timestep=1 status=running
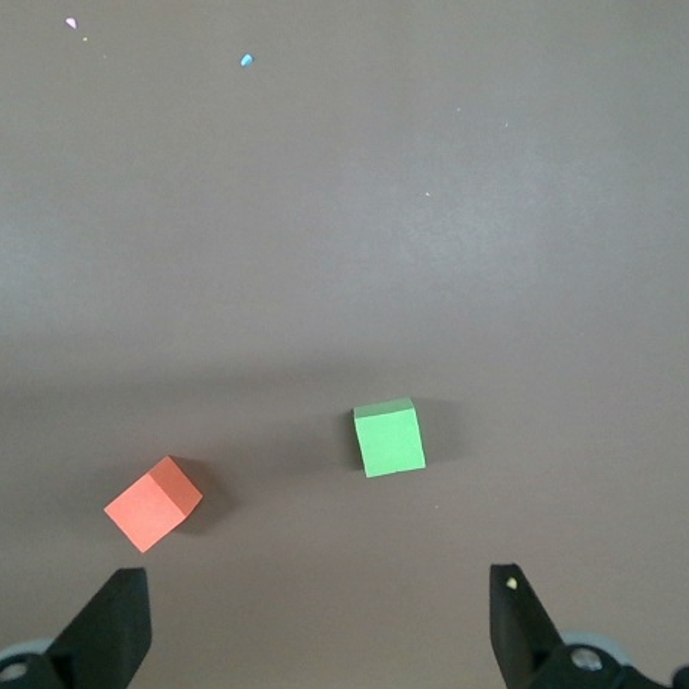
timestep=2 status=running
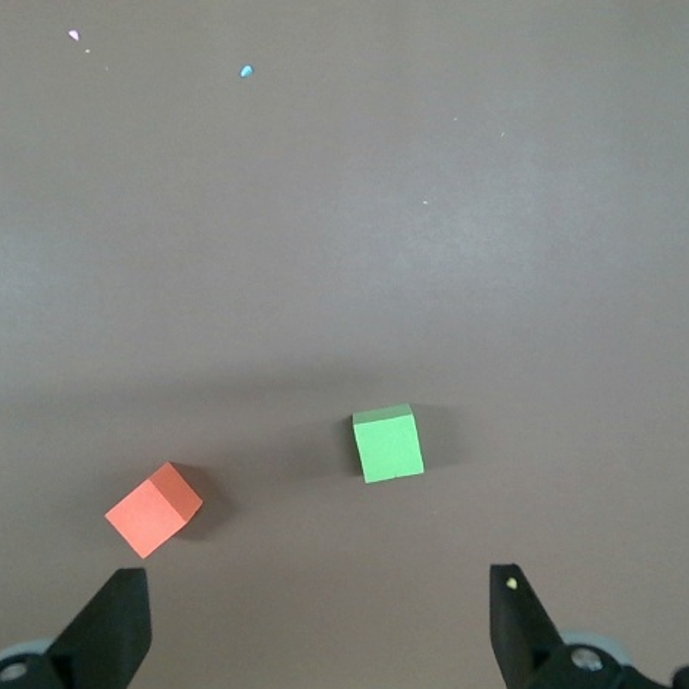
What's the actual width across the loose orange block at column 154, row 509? Roughly 3 inches.
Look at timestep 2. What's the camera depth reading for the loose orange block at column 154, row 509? Roughly 23 inches.
